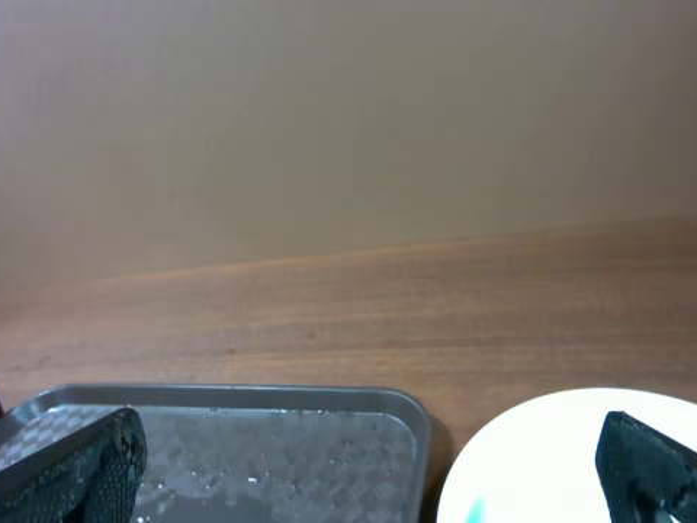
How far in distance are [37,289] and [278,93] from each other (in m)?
0.551

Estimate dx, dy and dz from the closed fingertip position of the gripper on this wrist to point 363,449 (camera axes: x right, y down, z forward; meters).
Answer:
(0.006, 0.097, 0.233)

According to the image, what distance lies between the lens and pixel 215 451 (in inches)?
14.20

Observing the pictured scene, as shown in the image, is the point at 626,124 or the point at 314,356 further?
the point at 626,124

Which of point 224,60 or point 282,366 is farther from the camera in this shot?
point 224,60

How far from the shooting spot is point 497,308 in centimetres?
44.9

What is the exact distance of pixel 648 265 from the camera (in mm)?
456

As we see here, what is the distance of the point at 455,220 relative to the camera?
0.600m

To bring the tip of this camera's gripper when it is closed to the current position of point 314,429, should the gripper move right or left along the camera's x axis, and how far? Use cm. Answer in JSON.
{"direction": "left", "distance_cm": 3.0}

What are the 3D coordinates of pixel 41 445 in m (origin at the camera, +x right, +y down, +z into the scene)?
(-0.265, 0.159, 0.419)

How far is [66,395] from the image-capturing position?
46.6cm

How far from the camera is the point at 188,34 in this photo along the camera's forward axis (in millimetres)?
571

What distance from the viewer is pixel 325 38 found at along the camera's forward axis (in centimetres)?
53.6

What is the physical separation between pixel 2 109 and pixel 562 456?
81.0 centimetres

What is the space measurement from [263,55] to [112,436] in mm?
553

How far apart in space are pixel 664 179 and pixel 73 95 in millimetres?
753

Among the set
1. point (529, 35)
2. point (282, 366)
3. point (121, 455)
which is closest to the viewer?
point (121, 455)

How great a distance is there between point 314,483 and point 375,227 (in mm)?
377

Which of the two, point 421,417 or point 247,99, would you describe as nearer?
point 421,417

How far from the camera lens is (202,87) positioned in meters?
0.598

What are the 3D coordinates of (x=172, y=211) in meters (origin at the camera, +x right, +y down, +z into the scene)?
(-0.255, -0.073, 0.696)

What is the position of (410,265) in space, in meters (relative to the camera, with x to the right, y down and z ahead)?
(0.076, 0.004, 0.577)

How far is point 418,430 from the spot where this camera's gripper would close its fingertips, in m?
0.248

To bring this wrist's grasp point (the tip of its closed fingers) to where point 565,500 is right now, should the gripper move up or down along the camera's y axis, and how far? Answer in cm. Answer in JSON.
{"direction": "down", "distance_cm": 10.0}

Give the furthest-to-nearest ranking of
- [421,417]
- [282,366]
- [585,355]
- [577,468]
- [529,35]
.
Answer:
[529,35]
[282,366]
[585,355]
[421,417]
[577,468]

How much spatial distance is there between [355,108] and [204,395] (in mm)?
361

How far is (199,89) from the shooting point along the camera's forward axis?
600 millimetres
